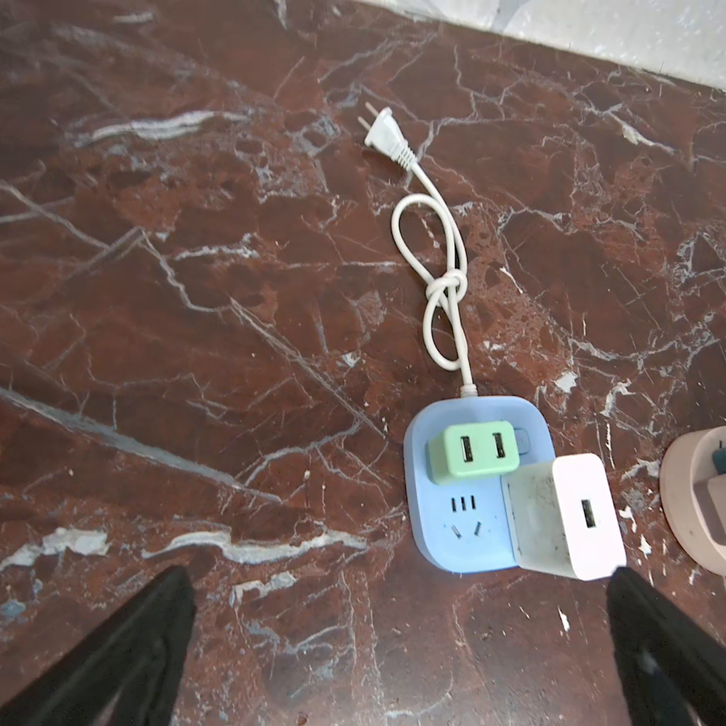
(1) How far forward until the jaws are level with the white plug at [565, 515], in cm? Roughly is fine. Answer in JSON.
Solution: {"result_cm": 9}
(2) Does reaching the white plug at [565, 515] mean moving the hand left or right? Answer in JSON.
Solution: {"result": "right"}
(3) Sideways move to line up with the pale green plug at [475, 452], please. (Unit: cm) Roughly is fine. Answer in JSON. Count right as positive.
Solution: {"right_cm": 4}
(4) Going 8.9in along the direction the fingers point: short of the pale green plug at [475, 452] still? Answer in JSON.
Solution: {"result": false}
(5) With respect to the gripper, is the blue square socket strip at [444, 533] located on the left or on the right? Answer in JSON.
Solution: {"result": "right"}
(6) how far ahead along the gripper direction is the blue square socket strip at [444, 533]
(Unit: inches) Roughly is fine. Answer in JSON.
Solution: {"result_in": 4}
